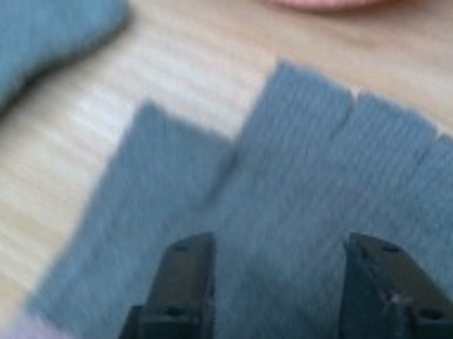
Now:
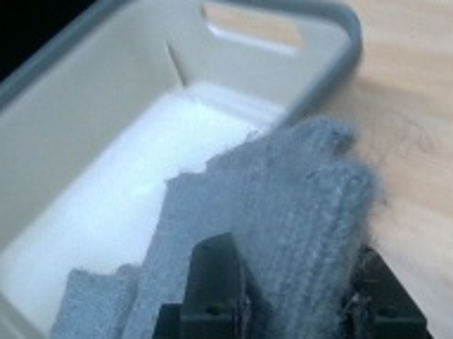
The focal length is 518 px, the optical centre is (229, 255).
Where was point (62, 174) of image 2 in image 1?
out of view
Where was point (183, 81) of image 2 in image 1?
out of view
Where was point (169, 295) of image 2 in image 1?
moved
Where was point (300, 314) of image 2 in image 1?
moved
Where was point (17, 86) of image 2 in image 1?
out of view
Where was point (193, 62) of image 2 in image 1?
out of view
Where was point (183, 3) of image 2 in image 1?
out of view
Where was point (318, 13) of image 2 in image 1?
out of view
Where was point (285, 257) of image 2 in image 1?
moved
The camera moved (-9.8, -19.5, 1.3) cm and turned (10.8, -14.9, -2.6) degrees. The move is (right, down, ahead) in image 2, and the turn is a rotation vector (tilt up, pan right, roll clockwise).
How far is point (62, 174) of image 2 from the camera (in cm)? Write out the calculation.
Same point in image 1: out of view, so can't triangulate
Estimated depth ≈ 37.6 cm
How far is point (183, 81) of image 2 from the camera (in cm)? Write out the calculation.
Same point in image 1: out of view, so can't triangulate
Estimated depth ≈ 41.0 cm
